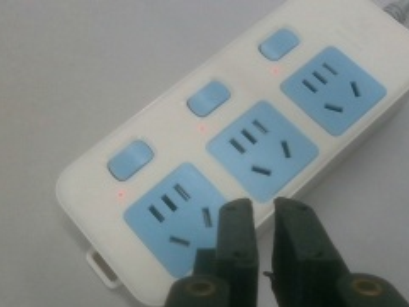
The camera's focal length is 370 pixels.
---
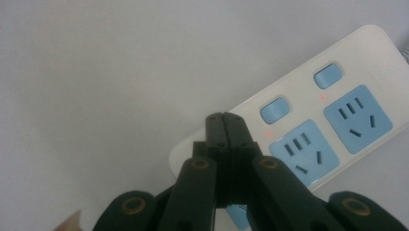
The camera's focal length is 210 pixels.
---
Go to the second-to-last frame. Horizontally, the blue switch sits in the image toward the left.
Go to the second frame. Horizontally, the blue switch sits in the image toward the right.
